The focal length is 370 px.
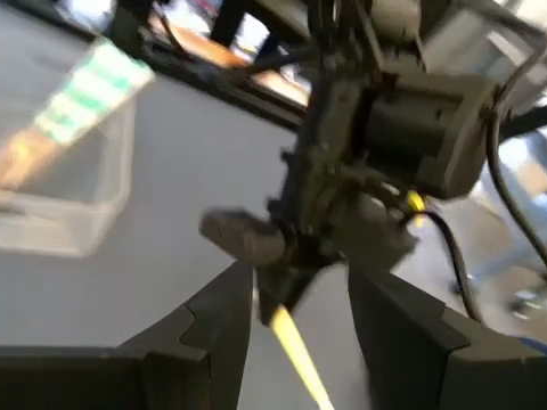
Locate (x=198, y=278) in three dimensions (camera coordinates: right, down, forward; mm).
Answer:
(-75, 74, 369)

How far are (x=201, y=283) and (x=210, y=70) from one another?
1.178 ft

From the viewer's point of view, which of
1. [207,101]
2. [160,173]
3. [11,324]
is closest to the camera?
[11,324]

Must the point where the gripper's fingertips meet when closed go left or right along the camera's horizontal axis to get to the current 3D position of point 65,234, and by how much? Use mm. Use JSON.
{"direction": "left", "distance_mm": 175}

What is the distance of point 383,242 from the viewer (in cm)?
25.7

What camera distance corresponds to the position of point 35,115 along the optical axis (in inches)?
15.19

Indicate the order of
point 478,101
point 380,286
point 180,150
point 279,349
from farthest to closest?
point 180,150 → point 279,349 → point 478,101 → point 380,286

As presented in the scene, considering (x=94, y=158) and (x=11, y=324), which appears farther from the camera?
(x=94, y=158)

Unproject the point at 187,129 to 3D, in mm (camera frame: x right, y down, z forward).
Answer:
(-118, -103, 502)

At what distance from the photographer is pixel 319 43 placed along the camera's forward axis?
25.9 centimetres

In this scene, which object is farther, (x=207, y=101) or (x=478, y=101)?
(x=207, y=101)

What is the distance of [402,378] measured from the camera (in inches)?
2.90

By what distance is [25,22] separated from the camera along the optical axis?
1.528ft

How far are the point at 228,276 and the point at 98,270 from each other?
27.5cm

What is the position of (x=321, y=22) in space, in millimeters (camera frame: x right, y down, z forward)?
(33, -124, 252)

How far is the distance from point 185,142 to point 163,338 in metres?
0.445

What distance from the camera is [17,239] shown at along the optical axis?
288mm

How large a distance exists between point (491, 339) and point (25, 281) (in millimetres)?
326

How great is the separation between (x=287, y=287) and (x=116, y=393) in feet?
0.881

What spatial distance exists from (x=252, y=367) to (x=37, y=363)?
337 millimetres

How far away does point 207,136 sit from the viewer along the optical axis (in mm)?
513

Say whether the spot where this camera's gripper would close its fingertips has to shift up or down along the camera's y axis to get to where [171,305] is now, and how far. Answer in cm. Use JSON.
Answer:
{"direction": "down", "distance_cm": 7.3}

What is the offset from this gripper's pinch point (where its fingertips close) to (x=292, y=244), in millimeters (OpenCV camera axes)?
(6, 8, 157)

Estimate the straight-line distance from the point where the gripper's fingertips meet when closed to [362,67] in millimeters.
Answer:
178

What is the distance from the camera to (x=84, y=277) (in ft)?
1.024

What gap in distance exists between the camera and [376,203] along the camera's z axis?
0.902 feet

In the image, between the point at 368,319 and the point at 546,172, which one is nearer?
the point at 368,319
